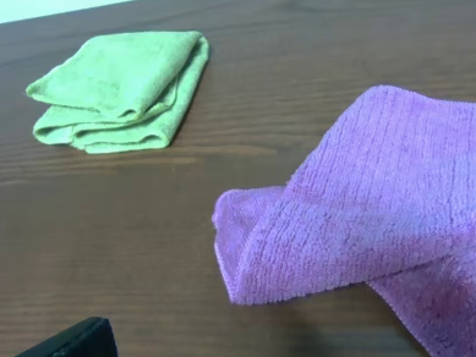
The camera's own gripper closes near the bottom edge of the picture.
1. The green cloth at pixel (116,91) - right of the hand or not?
No.
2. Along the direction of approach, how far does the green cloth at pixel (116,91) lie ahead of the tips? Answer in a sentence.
Ignoring sideways offset, the green cloth at pixel (116,91) is ahead of the fingertips along the gripper's axis by 0.292 metres.
